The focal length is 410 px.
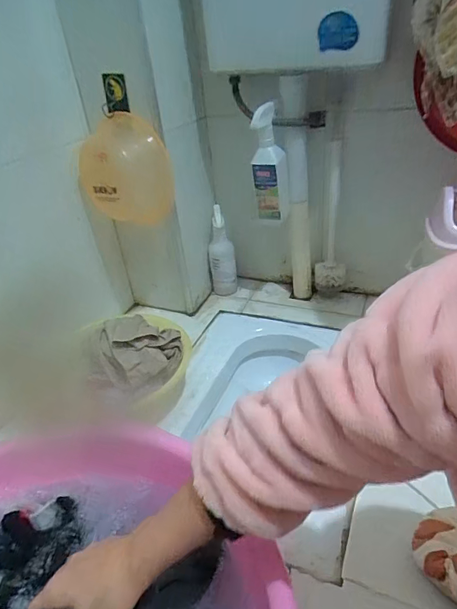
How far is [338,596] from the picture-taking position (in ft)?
1.74

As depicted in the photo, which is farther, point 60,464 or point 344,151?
point 344,151

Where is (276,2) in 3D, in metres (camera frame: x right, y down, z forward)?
(0.059, -0.372, 0.506)

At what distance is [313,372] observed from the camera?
0.28 meters

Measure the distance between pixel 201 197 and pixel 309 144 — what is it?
29.4 cm

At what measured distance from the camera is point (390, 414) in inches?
9.58

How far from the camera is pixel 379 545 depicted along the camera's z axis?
0.55 m

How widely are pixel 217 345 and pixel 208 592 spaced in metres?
0.61

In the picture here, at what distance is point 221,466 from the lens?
0.990ft

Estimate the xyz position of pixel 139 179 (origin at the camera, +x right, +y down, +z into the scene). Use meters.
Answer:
(-0.179, -0.252, 0.826)

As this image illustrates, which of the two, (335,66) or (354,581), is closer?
(354,581)

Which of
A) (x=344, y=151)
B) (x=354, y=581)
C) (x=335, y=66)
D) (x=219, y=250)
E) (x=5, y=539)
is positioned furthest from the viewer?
(x=219, y=250)

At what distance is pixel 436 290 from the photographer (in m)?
0.24

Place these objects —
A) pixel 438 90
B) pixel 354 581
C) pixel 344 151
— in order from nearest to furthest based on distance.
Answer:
pixel 354 581 < pixel 438 90 < pixel 344 151

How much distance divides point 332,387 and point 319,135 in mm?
742

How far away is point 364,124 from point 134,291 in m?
0.66

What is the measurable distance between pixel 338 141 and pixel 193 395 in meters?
0.62

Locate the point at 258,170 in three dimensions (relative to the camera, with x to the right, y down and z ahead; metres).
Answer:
(0.064, -0.281, 0.857)

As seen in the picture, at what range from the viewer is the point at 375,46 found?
0.74m

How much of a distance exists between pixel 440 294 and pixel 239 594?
35.5cm

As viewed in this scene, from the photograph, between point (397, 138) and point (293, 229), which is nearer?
point (397, 138)

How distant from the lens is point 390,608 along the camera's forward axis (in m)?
0.51

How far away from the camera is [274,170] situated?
0.86 m
